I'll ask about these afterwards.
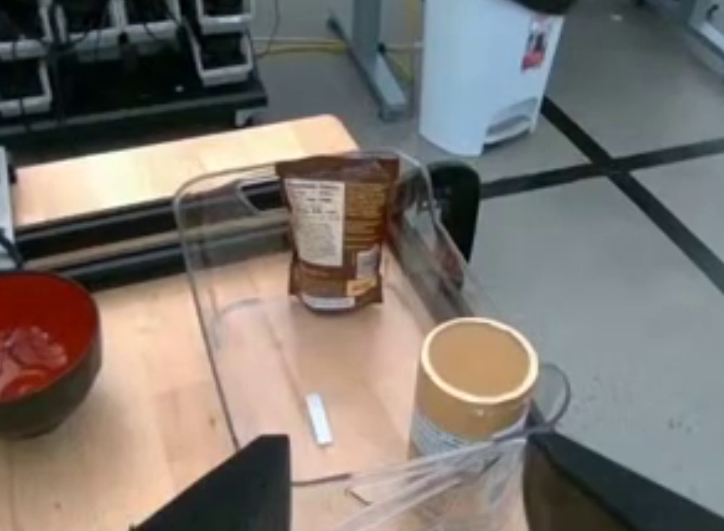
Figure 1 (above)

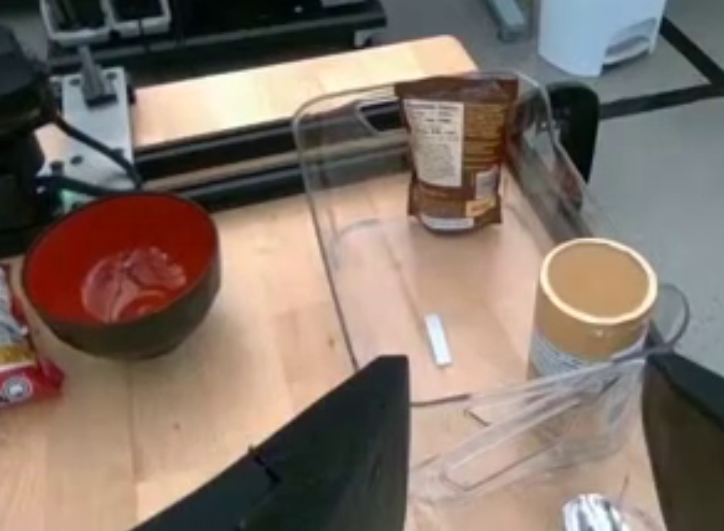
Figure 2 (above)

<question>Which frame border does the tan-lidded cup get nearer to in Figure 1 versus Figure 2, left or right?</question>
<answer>Left</answer>
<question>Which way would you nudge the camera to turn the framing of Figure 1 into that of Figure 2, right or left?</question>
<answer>Left</answer>
